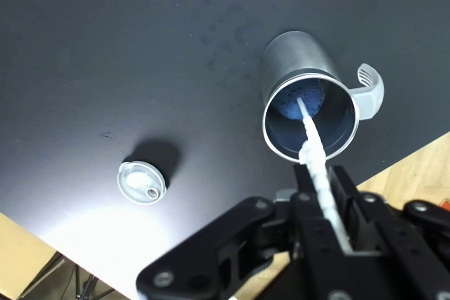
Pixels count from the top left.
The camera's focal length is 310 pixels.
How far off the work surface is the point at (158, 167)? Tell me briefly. The point at (158, 167) is 0 centimeters above the work surface.
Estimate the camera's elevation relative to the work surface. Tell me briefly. The camera is 48 centimeters above the work surface.
